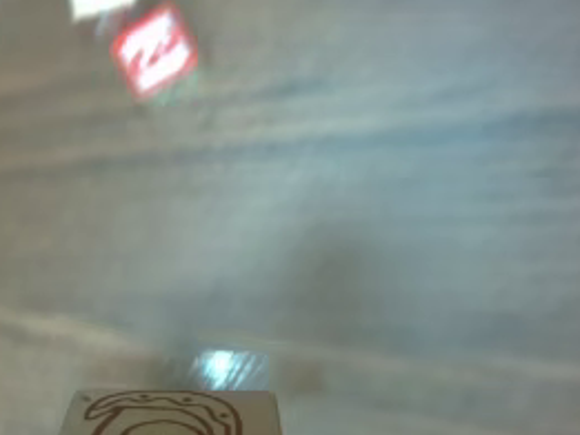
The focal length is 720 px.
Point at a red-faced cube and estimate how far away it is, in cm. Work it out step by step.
Location: (156, 56)
Edge pixels: (121, 70), (187, 34)
Size in pixels = sqrt((187 - 121)^2 + (70 - 34)^2) = 75 px
Real size ≈ 3.3 cm
Depth = focal length * real size / size in pixels = 720 * 3.3 / 75 = 31.7 cm
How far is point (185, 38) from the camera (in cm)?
31.1
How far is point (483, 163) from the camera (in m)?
0.322
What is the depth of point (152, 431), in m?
0.097
